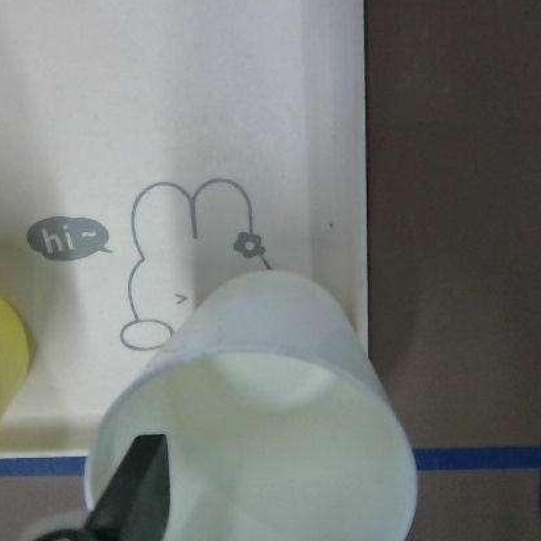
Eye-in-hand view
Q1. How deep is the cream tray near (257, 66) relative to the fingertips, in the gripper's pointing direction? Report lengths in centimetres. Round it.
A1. About 5 centimetres

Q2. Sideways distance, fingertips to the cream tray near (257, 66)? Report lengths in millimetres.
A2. 31 millimetres left

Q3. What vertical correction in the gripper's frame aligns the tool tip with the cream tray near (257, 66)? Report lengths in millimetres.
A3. 104 millimetres up

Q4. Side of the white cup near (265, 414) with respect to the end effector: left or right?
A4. Left

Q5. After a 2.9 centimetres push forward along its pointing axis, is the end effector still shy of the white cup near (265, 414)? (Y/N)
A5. Y

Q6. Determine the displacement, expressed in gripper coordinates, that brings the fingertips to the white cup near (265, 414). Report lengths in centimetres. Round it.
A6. 3 centimetres left, 2 centimetres down, 7 centimetres forward

